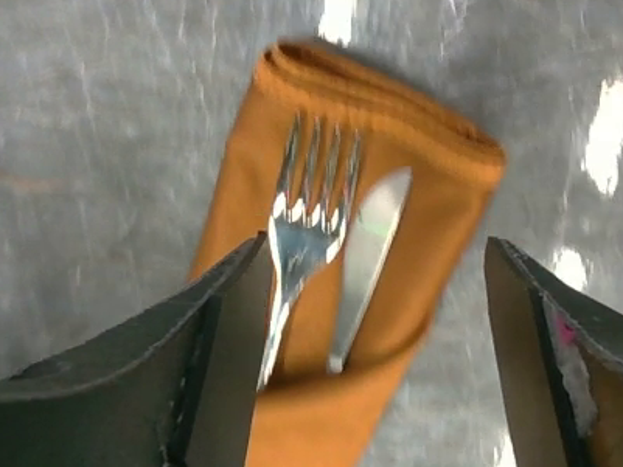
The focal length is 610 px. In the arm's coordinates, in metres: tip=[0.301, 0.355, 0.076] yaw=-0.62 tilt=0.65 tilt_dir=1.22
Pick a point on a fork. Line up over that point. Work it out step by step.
Fork: pixel (306, 231)
Spot straight below the gripper: (410, 193)
Offset right in the image ≈ -0.035 m
Offset up in the image ≈ -0.015 m
Image right, in the arm's axes = (cos(yaw), sin(yaw)) = (cos(-0.62), sin(-0.62)) = (0.814, -0.581)
Image up, in the arm's axes = (-sin(yaw), cos(yaw)) = (0.581, 0.814)
Move = offset right × image right + offset up × image up = -0.035 × (0.814, -0.581) + (-0.015) × (0.581, 0.814) = (-0.037, 0.008) m
Target = tip + move = (0.301, 0.355) + (-0.037, 0.008) = (0.264, 0.363) m
Distance to move = √((-0.037)² + 0.008²) = 0.038 m
Lined up already (within 0.02 m)? 0.038 ≥ 0.02, so no
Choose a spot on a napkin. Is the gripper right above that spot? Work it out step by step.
Napkin: pixel (314, 425)
Spot straight below the gripper: (410, 193)
Offset right in the image ≈ -0.035 m
Offset up in the image ≈ -0.092 m
Image right, in the arm's axes = (cos(yaw), sin(yaw)) = (cos(-0.62), sin(-0.62)) = (0.814, -0.581)
Image up, in the arm's axes = (-sin(yaw), cos(yaw)) = (0.581, 0.814)
Move = offset right × image right + offset up × image up = -0.035 × (0.814, -0.581) + (-0.092) × (0.581, 0.814) = (-0.082, -0.055) m
Target = tip + move = (0.301, 0.355) + (-0.082, -0.055) = (0.219, 0.300) m
Distance to move = √((-0.082)² + (-0.055)²) = 0.099 m
Lined up (within 0.02 m)? 0.099 ≥ 0.02, so no
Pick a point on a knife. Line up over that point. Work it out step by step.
Knife: pixel (373, 228)
Spot straight below the gripper: (410, 193)
Offset right in the image ≈ -0.012 m
Offset up in the image ≈ -0.014 m
Image right, in the arm's axes = (cos(yaw), sin(yaw)) = (cos(-0.62), sin(-0.62)) = (0.814, -0.581)
Image up, in the arm's axes = (-sin(yaw), cos(yaw)) = (0.581, 0.814)
Move = offset right × image right + offset up × image up = -0.012 × (0.814, -0.581) + (-0.014) × (0.581, 0.814) = (-0.018, -0.004) m
Target = tip + move = (0.301, 0.355) + (-0.018, -0.004) = (0.283, 0.351) m
Distance to move = √((-0.018)² + (-0.004)²) = 0.018 m
Lined up already (within 0.02 m)? 0.018 < 0.02, so yes
